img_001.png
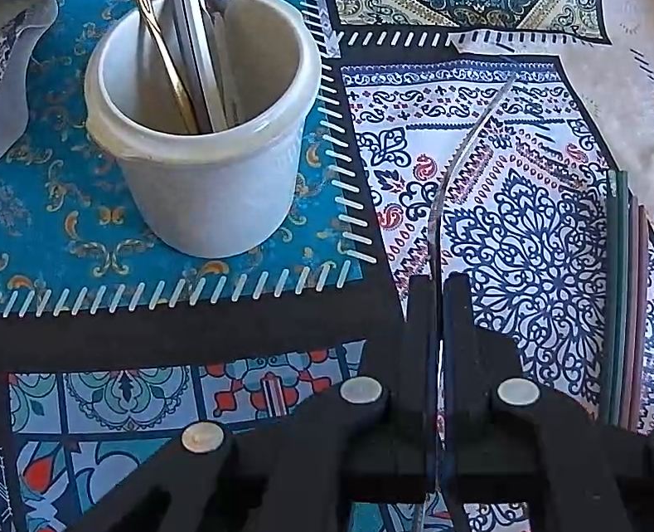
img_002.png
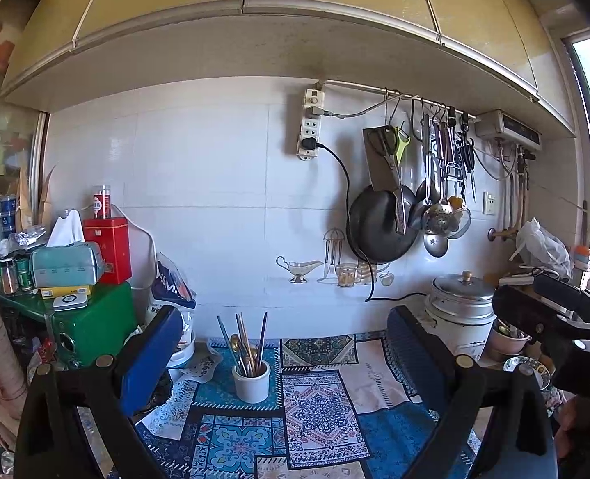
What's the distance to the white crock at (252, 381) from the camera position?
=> 51.5cm
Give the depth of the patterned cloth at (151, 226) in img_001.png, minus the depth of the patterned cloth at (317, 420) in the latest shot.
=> -25.0cm
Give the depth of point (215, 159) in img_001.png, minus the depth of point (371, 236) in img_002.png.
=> -49.2cm
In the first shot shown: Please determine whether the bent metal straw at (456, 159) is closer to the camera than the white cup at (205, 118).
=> nope
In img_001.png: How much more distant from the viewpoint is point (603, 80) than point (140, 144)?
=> 16.7cm
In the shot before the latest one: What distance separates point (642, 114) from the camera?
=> 32.3cm
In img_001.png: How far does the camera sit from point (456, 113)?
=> 30.1cm
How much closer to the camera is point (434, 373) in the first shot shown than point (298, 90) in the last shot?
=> 54.7cm
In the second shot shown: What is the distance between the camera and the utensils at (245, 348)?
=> 59.5cm
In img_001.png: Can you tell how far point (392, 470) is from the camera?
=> 7.6cm
